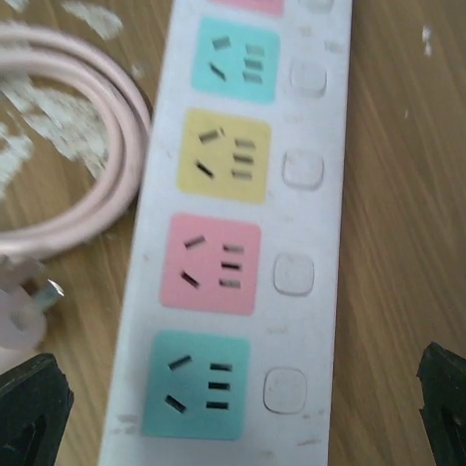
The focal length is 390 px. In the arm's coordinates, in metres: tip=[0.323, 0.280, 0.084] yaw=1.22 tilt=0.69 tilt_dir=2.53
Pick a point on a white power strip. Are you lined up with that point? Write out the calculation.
White power strip: at (222, 391)
Spot straight below the gripper: (220, 359)
Offset right in the picture: about 0.001 m
Offset up in the picture: about -0.011 m
Picture right, in the arm's axes = (cos(yaw), sin(yaw)) = (cos(1.22), sin(1.22)) = (0.344, 0.939)
Picture up, in the arm's axes = (-sin(yaw), cos(yaw)) = (-0.939, 0.344)
Move = offset right * picture right + offset up * picture up = 0.001 * (0.344, 0.939) + (-0.011) * (-0.939, 0.344) = (0.011, -0.003) m
Target = tip + move = (0.323, 0.280) + (0.011, -0.003) = (0.334, 0.277) m
Distance to move = sqrt(0.011^2 + (-0.003)^2) = 0.011 m
Lined up (within 0.02 m)? 0.011 < 0.02, so yes
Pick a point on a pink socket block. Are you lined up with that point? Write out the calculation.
Pink socket block: at (211, 268)
Spot straight below the gripper: (220, 359)
Offset right in the picture: about -0.004 m
Offset up in the picture: about 0.032 m
Picture right, in the arm's axes = (cos(yaw), sin(yaw)) = (cos(1.22), sin(1.22)) = (0.344, 0.939)
Picture up, in the arm's axes = (-sin(yaw), cos(yaw)) = (-0.939, 0.344)
Move = offset right * picture right + offset up * picture up = -0.004 * (0.344, 0.939) + 0.032 * (-0.939, 0.344) = (-0.031, 0.007) m
Target = tip + move = (0.323, 0.280) + (-0.031, 0.007) = (0.292, 0.287) m
Distance to move = sqrt((-0.031)^2 + 0.007^2) = 0.032 m
Lined up (within 0.02 m)? 0.032 >= 0.02, so no
